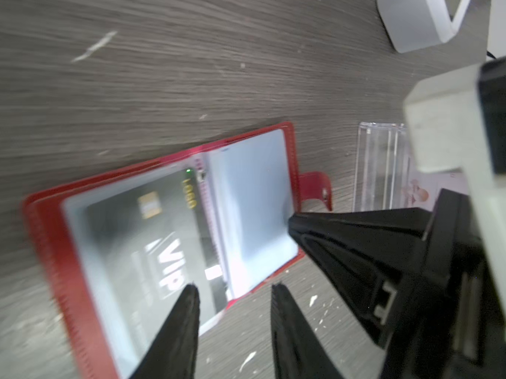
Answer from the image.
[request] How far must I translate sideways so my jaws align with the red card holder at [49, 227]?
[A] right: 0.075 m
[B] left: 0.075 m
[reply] B
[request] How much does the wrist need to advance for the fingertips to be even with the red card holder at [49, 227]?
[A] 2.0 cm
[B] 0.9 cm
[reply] A
